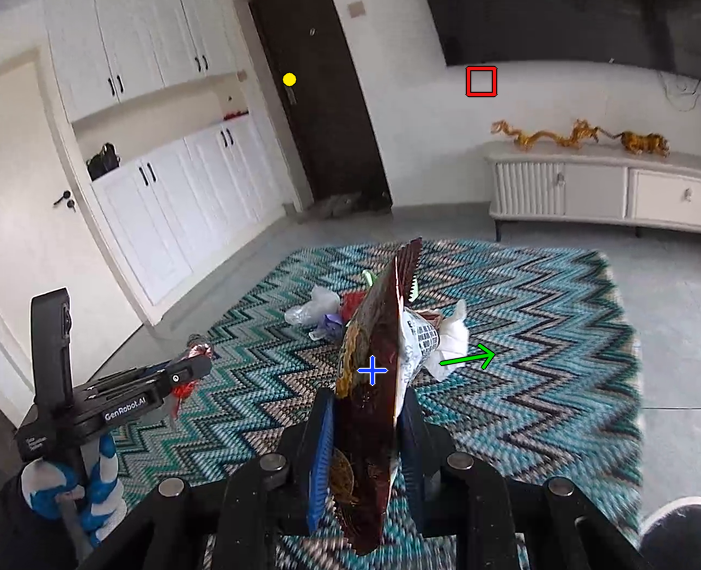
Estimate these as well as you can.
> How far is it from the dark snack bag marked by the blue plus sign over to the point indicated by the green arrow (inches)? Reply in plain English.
The vector from the dark snack bag marked by the blue plus sign to the point indicated by the green arrow has a length of 9.5 inches.
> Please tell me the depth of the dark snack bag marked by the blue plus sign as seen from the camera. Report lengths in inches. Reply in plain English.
The camera sees the dark snack bag marked by the blue plus sign at a depth of 4.3 inches.
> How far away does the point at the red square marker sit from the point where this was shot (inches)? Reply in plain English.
The point at the red square marker has a depth from the camera of 49.9 inches.
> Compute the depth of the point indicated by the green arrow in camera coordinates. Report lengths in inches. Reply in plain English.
The z-distance from the camera to the point indicated by the green arrow is 12.1 inches.
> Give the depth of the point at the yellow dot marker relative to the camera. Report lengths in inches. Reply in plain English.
In this image, the depth of the point at the yellow dot marker is roughly 90.2 inches.
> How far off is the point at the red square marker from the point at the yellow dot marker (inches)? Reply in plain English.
The direct distance between the point at the yellow dot marker and the point at the red square marker works out to 64.7 inches.
